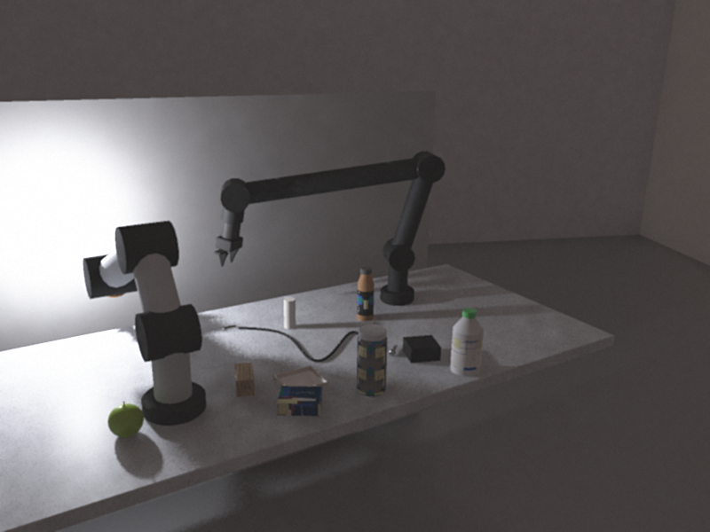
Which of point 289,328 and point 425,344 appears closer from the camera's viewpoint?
point 425,344

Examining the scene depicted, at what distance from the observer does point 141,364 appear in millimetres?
1484

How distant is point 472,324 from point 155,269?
67.5cm

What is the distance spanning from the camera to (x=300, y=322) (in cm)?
172.7

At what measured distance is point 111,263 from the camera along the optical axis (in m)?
1.356

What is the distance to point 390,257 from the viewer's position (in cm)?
179.9

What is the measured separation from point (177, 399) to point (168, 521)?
2.786 feet

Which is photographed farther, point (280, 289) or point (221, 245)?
point (280, 289)

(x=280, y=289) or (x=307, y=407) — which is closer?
(x=307, y=407)

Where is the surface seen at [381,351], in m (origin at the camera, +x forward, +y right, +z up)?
(1.327, 0.053, -0.175)

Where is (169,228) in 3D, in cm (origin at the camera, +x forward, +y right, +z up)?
(128.4, -36.7, 7.4)

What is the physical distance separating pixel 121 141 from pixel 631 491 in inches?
72.98

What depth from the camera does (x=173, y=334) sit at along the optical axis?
1207mm

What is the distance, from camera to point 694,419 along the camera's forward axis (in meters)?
2.488

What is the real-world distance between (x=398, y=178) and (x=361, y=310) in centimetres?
36.7

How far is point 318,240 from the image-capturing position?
2.059 meters

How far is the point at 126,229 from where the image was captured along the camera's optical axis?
1253 mm
